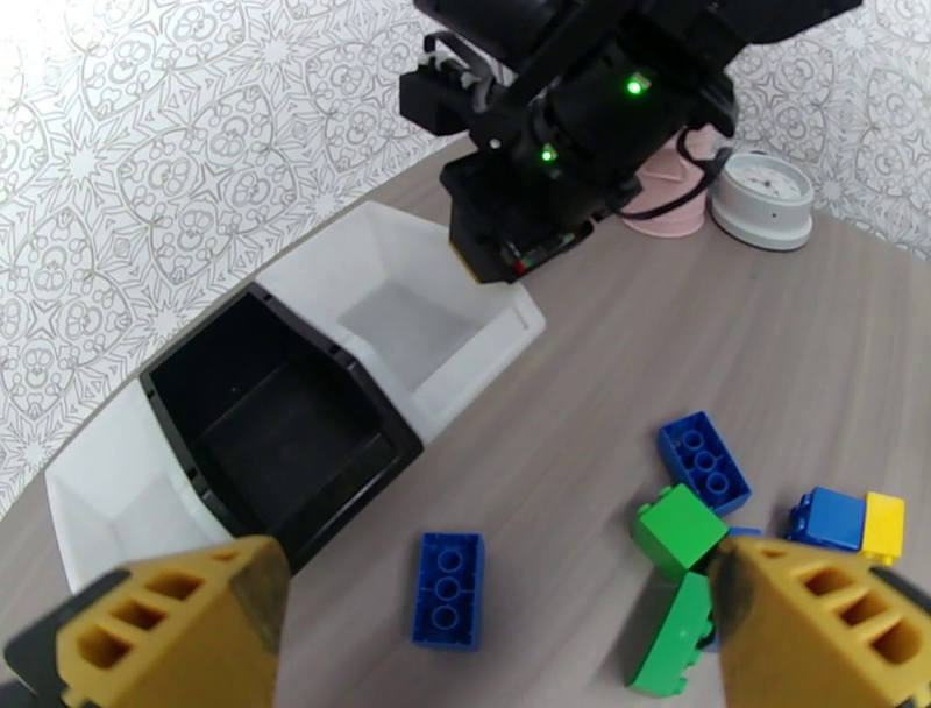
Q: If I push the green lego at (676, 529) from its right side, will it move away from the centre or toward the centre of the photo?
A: Toward the centre.
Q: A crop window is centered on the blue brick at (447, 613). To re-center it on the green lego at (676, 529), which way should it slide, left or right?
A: Right.
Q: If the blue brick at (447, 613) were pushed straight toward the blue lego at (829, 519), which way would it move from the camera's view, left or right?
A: Right.
